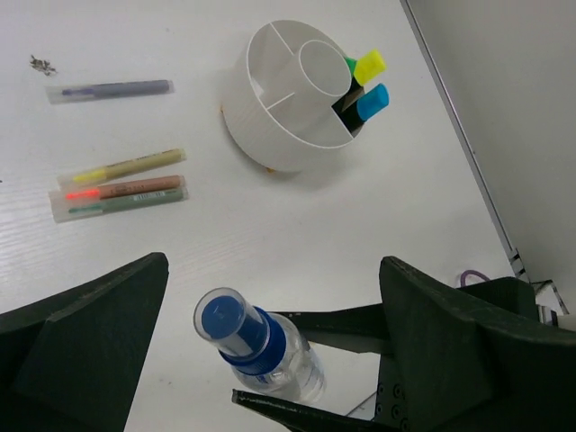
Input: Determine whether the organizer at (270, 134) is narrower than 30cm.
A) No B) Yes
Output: B
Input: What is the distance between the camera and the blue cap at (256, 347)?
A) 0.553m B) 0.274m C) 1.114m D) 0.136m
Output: D
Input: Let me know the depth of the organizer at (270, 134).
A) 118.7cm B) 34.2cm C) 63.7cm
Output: B
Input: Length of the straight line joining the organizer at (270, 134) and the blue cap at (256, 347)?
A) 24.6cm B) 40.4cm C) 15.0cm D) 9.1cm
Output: A
